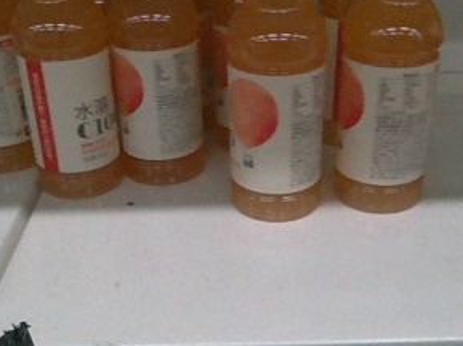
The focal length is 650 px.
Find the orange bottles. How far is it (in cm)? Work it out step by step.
Location: (274, 68)
Edge pixels: (228, 60), (324, 60)
Size in the image = 324 - 228 = 96 px
Physical size ≈ 5.8 cm
Depth = focal length * physical size / size in the image = 650 * 5.8 / 96 = 39.3 cm
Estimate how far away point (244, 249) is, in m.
0.410
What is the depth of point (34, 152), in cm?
49.2
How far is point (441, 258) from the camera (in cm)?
39.9
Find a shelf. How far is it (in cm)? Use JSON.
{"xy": [351, 274], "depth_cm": 38.7}
